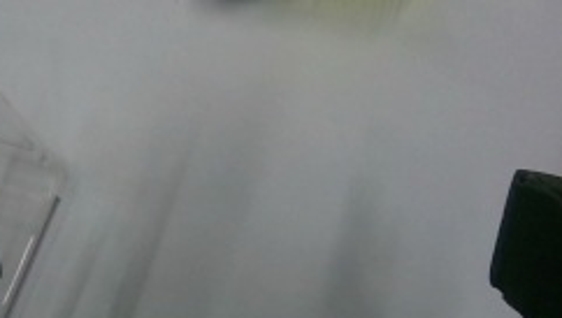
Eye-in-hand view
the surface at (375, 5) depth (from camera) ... 20.9 cm
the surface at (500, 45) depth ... 20.3 cm
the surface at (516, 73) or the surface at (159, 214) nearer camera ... The surface at (159, 214)
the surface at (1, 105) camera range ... 18.5 cm
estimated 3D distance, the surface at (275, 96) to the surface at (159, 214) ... 6.2 cm
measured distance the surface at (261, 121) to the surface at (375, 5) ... 6.8 cm
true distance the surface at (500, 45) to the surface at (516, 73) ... 1.3 cm
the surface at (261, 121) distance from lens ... 18.7 cm
